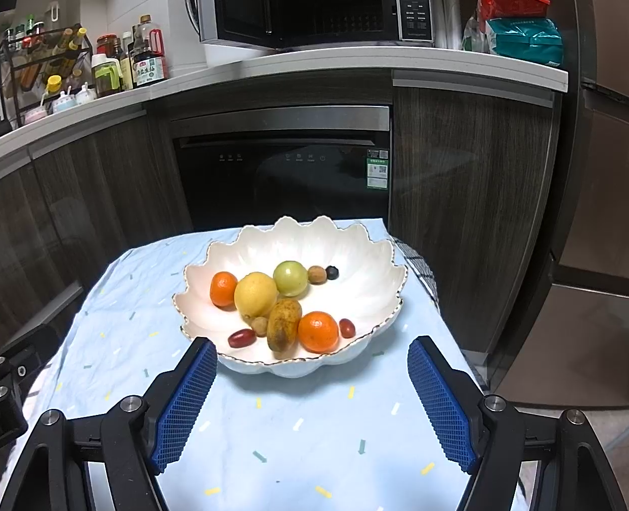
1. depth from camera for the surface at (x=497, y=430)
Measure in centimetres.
6.0
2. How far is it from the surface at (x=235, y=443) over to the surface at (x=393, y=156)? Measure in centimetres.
54.6
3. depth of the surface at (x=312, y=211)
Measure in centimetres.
71.8
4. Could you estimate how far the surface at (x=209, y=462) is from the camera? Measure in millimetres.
230
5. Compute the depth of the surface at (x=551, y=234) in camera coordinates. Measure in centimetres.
47.3
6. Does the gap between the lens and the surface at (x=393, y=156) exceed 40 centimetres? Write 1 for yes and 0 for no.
1
